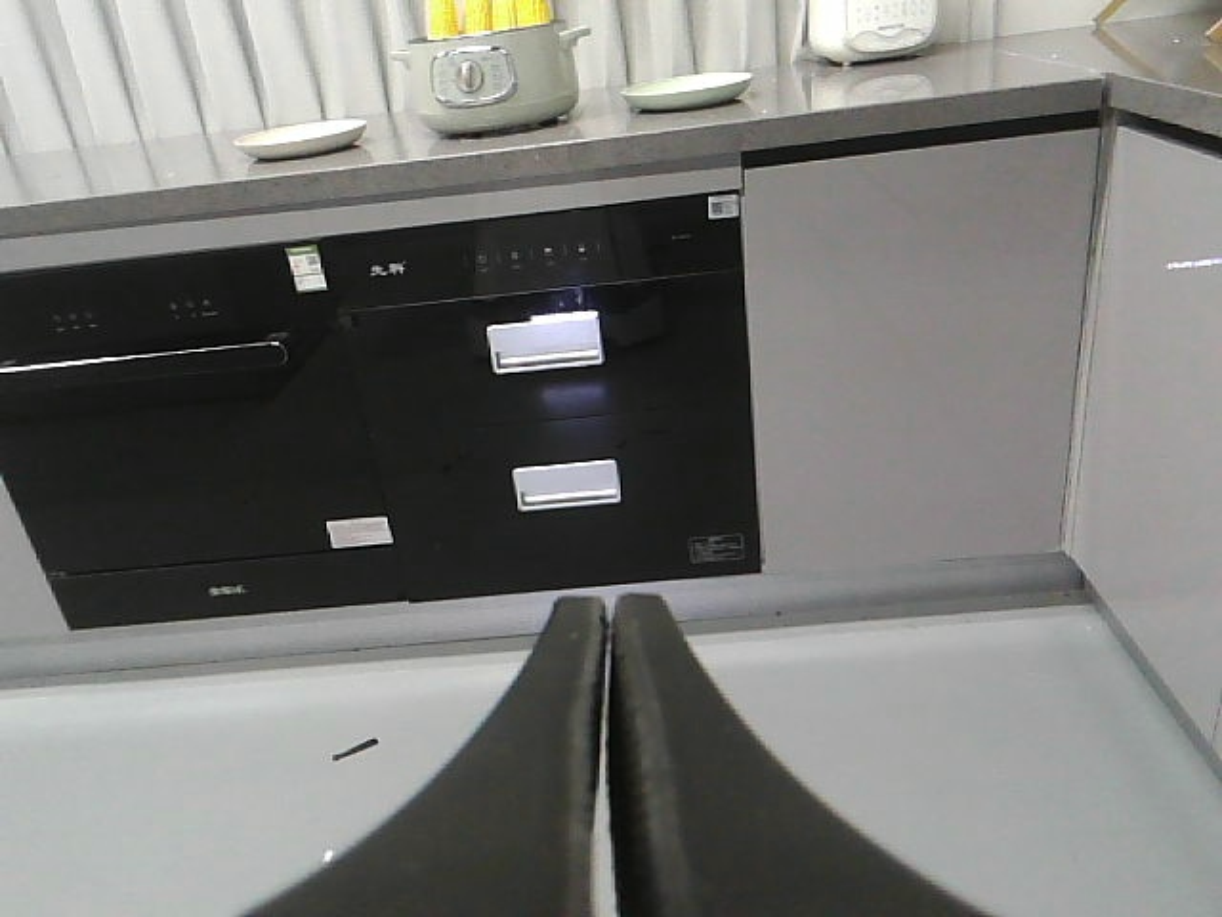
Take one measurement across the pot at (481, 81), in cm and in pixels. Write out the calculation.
Physical span ~ 23.6 cm
Edge pixels: (412, 90), (575, 70)
Span in pixels = sqrt((575 - 412)**2 + (90 - 70)**2) = 164 px
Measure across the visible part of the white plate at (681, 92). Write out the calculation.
Physical span ~ 17.8 cm
Edge pixels: (626, 101), (749, 83)
Span in pixels = sqrt((749 - 626)**2 + (101 - 83)**2) = 124 px
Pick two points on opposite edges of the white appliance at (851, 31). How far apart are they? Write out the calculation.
Physical span ~ 20.8 cm
Edge pixels: (808, 31), (932, 31)
Span in pixels = 932 - 808 = 124 px
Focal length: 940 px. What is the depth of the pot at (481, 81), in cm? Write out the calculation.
Distance = focal length * physical span / span in pixels = 940 * 23.6 / 164 = 135.3 cm
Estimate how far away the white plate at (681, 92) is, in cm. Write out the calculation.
Distance = focal length * physical span / span in pixels = 940 * 17.8 / 124 = 134.9 cm
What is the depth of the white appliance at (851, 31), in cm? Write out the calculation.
Distance = focal length * physical span / span in pixels = 940 * 20.8 / 124 = 157.7 cm
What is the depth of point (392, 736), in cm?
145.2
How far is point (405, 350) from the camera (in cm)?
138.7
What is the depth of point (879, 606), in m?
1.572
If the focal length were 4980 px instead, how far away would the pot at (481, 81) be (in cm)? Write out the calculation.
Distance = focal length * physical span / span in pixels = 4980 * 23.6 / 164 = 716.6 cm
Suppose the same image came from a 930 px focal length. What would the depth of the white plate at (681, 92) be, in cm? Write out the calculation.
Distance = focal length * physical span / span in pixels = 930 * 17.8 / 124 = 133.5 cm
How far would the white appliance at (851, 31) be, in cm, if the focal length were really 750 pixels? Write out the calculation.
Distance = focal length * physical span / span in pixels = 750 * 20.8 / 124 = 125.8 cm
